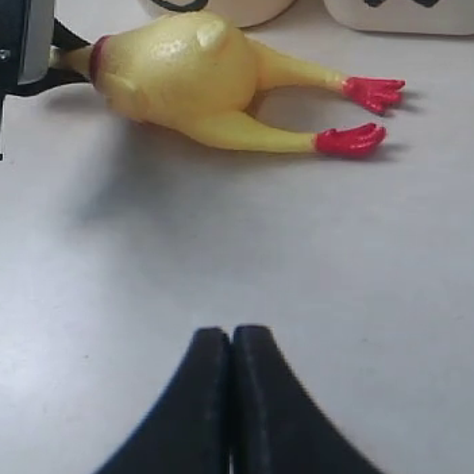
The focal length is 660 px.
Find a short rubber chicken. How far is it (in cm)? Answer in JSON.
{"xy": [187, 73], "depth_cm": 46.7}
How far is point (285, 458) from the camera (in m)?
0.076
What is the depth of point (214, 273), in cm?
42.9
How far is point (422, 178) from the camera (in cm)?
41.4
